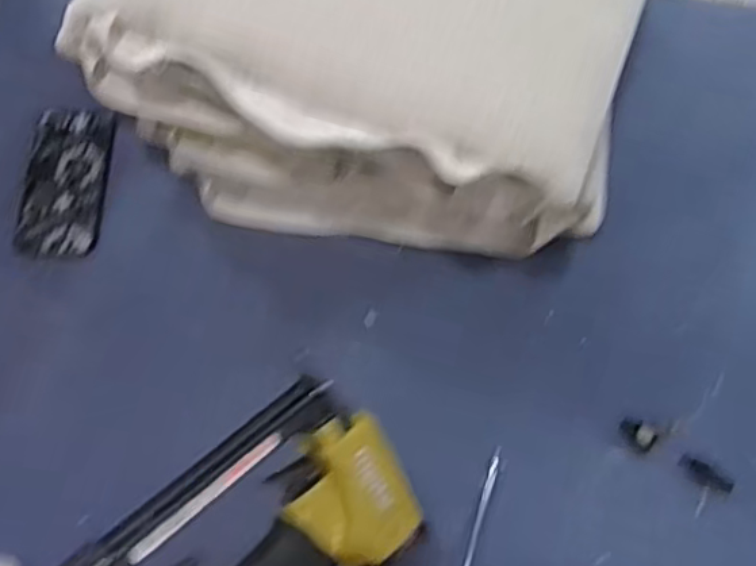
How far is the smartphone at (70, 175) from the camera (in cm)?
80.3
